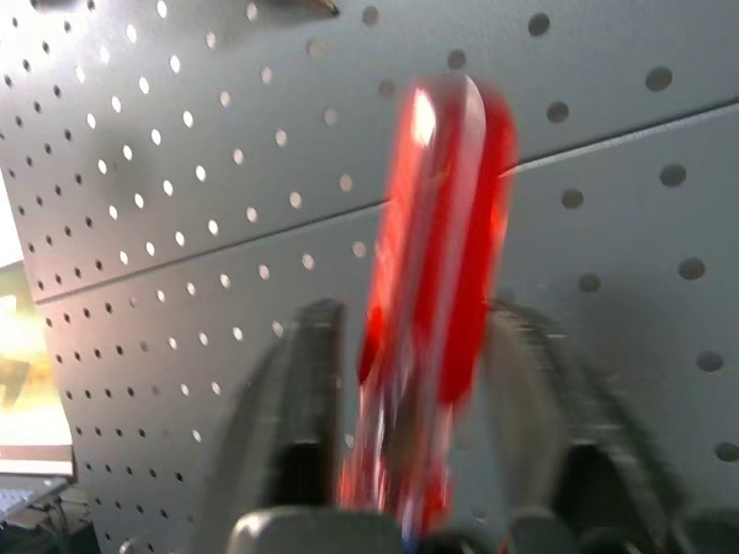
> Which one is less deep in the scene, the spot at x=537, y=363 or the spot at x=286, y=124?
The spot at x=537, y=363.
> which is nearer, the spot at x=229, y=86 or the spot at x=591, y=95
The spot at x=591, y=95.
> Looking at this photo, what's the depth of the spot at x=142, y=509 in cm?
~28.8 cm.
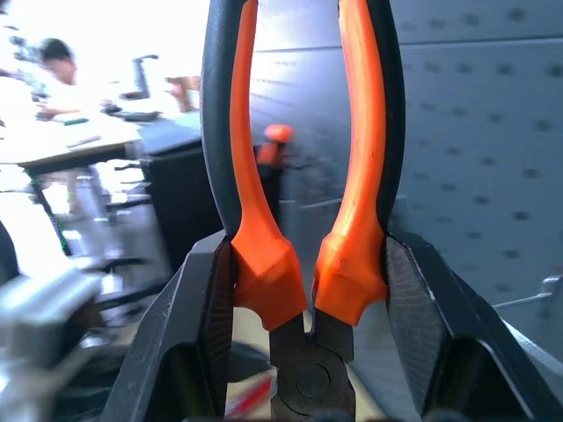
> Which one is less deep in the scene, the spot at x=544, y=18 or the spot at x=193, y=294?
The spot at x=193, y=294.
> which is nearer, the spot at x=192, y=282 or the spot at x=446, y=230
The spot at x=192, y=282.
> Looking at this photo, what's the depth of the spot at x=36, y=367 in cm?
~14.3 cm.
